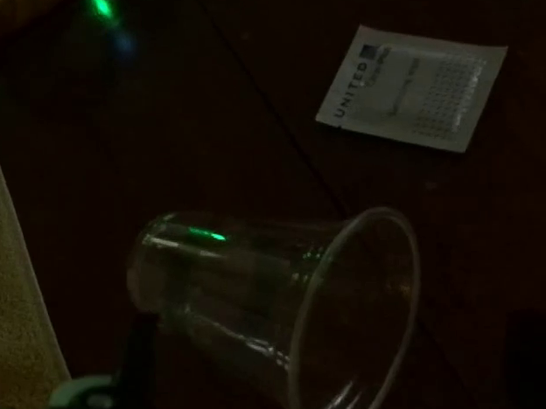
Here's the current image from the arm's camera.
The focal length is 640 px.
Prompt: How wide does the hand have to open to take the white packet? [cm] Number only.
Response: 7.8

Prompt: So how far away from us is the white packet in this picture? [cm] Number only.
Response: 32.5

